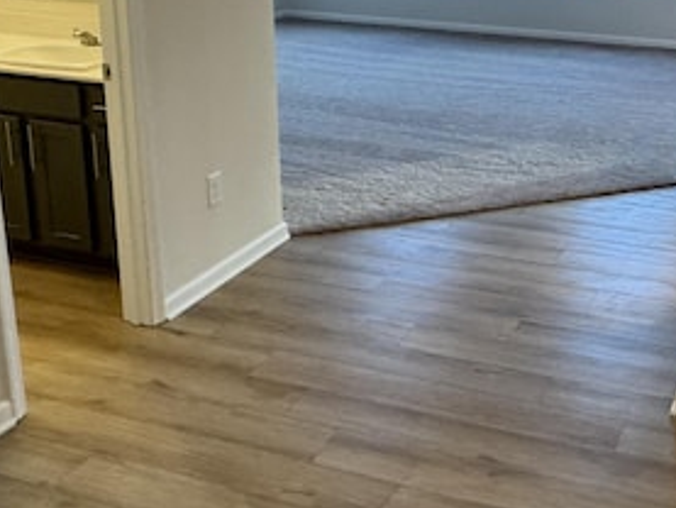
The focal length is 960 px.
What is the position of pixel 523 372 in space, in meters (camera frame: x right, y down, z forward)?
(0.64, 0.40, 3.32)

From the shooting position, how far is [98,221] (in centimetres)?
404

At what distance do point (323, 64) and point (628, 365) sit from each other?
516 cm

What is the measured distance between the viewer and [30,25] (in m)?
4.31

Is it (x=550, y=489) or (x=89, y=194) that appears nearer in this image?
(x=550, y=489)

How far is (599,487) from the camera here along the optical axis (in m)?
2.73

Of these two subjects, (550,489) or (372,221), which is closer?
(550,489)

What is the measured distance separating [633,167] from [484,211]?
3.65 feet

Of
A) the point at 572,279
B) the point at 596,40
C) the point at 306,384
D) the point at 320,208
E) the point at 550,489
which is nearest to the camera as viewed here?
the point at 550,489

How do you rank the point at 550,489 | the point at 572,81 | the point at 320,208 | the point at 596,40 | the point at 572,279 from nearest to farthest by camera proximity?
the point at 550,489 < the point at 572,279 < the point at 320,208 < the point at 572,81 < the point at 596,40

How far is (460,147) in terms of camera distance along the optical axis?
18.9 feet

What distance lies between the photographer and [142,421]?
3184 millimetres

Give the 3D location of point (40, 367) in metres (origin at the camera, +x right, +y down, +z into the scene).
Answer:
(-0.99, 0.36, 3.52)

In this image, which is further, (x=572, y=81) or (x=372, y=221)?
(x=572, y=81)

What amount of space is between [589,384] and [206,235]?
1614 millimetres

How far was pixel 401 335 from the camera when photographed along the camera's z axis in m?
3.61

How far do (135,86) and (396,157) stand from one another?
2456mm

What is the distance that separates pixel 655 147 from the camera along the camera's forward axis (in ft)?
18.5

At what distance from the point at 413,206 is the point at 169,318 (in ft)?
4.98

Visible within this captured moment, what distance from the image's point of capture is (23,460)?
9.96ft

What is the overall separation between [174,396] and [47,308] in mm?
876

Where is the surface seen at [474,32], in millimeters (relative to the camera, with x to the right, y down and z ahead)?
(1315, -2135, 9099)

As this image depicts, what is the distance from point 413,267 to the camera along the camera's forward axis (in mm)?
4183
